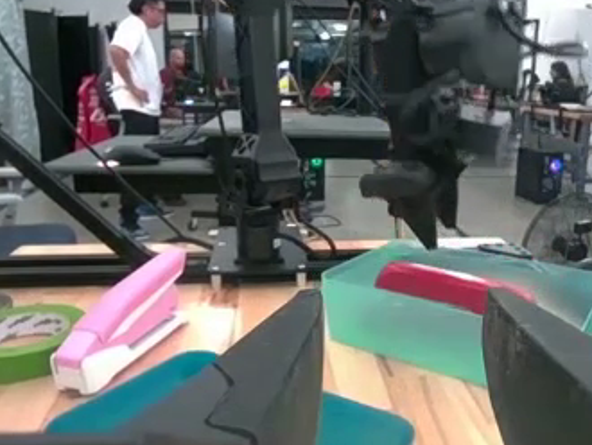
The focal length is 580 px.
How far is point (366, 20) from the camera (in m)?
0.54
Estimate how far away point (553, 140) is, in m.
4.71
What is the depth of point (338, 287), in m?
0.57
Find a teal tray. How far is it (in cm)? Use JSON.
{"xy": [420, 332], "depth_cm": 53.4}
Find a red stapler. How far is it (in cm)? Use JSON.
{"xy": [408, 279], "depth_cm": 59.3}
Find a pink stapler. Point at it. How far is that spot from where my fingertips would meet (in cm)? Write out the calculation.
Where the fingertips would meet: pixel (410, 311), depth ≈ 10.9 cm
Pink stapler: pixel (133, 318), depth ≈ 53.0 cm
Ahead = object depth - fingertip depth = 53.0 - 10.9 = 42.1 cm
Right of the fingertips ≈ -21.2 cm
Down from the fingertips ≈ 7.8 cm
Total distance = √(ahead² + right² + down²) = √(42.1² + (-21.2)² + 7.8²) = 47.8 cm
